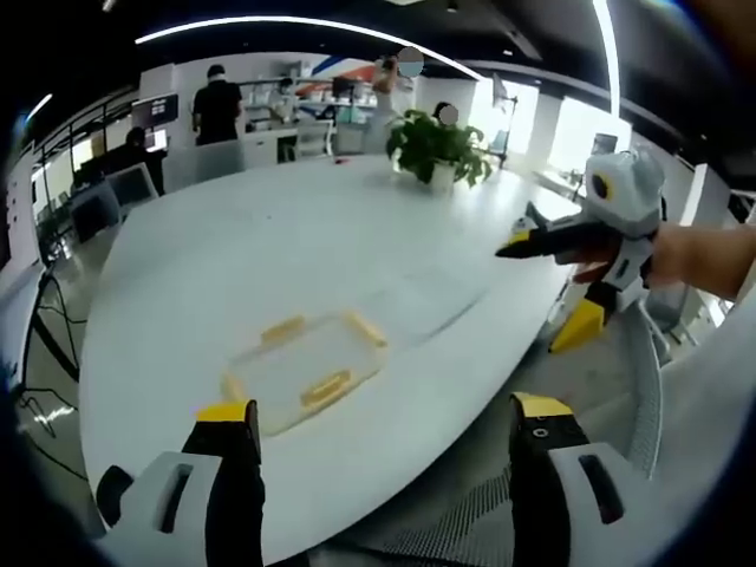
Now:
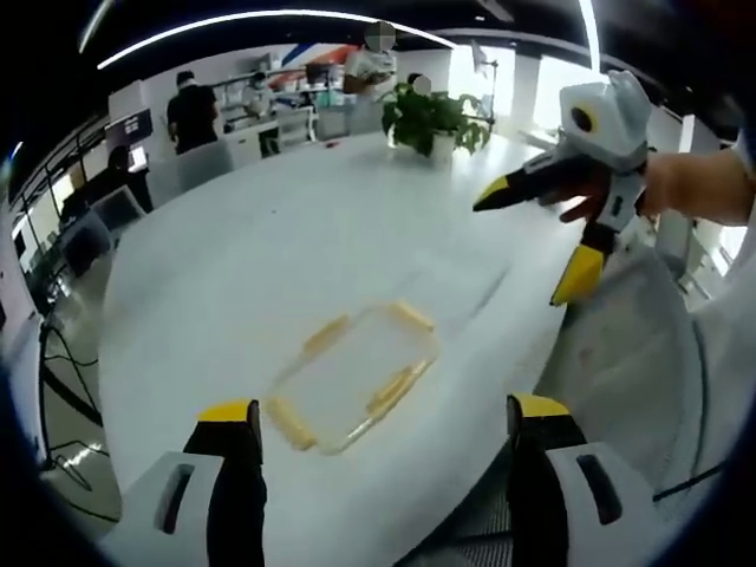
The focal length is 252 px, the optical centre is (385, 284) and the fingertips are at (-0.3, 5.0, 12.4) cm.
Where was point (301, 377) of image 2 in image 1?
[256, 363]
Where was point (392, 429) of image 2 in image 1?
[324, 425]
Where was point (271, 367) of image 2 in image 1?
[231, 350]
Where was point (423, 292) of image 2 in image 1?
[386, 309]
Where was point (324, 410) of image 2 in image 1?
[268, 395]
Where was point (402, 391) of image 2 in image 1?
[339, 393]
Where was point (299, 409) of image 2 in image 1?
[248, 390]
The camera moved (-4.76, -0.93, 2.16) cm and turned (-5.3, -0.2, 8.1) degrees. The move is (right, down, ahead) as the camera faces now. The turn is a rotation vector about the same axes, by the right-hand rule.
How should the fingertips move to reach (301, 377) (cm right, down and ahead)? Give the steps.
Same point in image 1: (256, 363)
Lens distortion: too large to triangulate
Estimated depth ≈ 24.9 cm
Right of the camera ≈ -9.0 cm
Down from the camera ≈ 10.1 cm
Offset = (right, down, depth) − fingertips = (-9.0, 10.1, 24.9) − (-0.3, 5.0, 12.4) = (-8.7, 5.1, 12.5) cm
Between the fingers? no
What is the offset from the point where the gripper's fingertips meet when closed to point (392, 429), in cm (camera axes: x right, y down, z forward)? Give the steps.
Same point in image 1: (324, 425)
Lens distortion: too large to triangulate
Estimated depth ≈ 21.2 cm
Right of the camera ≈ 0.7 cm
Down from the camera ≈ 13.9 cm
Offset = (right, down, depth) − fingertips = (0.7, 13.9, 21.2) − (-0.3, 5.0, 12.4) = (1.0, 8.9, 8.8) cm
Between the fingers? no
